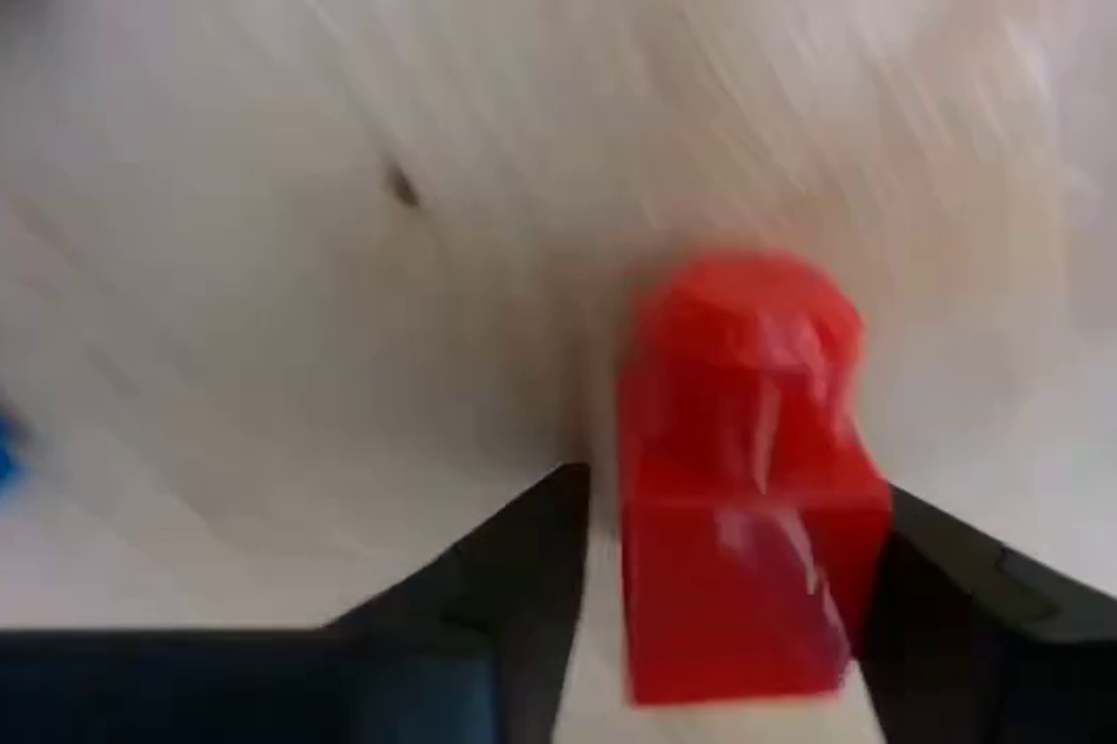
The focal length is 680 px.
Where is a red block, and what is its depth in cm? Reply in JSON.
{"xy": [756, 508], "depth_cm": 7.4}
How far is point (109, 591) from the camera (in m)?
0.118
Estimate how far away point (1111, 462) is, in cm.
11.5
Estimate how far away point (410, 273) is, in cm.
9.1
